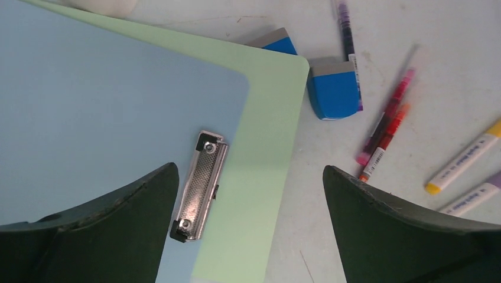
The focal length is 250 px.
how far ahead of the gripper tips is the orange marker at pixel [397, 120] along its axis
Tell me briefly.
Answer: Around 9.9 centimeters forward.
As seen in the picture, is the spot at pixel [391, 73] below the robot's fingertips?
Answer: No.
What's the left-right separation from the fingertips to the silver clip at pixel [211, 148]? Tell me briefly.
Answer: Around 3.4 centimeters left.
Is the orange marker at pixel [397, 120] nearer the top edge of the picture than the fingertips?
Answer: Yes.
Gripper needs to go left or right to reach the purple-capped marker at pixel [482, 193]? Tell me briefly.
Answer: Confirmed: right.
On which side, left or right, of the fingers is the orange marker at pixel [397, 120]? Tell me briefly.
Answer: Right, as far as I can tell.
